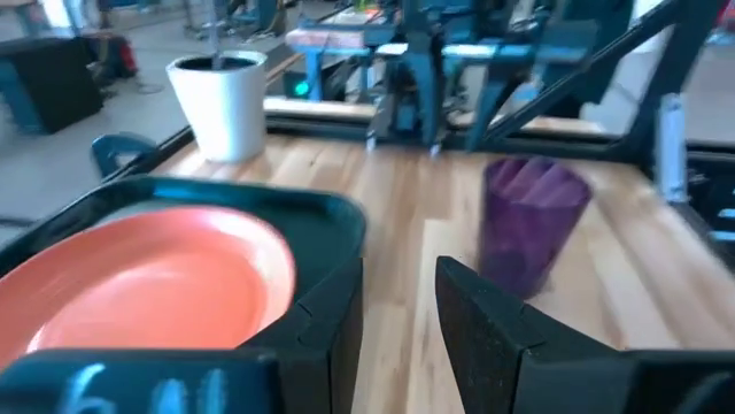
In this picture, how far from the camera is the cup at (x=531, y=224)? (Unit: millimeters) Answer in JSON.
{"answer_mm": 295}
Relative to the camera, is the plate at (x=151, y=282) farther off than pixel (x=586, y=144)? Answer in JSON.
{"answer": false}
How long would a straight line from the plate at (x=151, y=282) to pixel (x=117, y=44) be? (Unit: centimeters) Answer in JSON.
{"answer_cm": 463.2}
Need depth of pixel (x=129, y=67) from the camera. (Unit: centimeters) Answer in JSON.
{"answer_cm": 404.0}
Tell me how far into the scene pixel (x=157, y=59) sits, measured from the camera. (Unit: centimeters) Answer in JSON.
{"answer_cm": 473.5}
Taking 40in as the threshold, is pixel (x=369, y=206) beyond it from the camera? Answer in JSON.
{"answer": false}
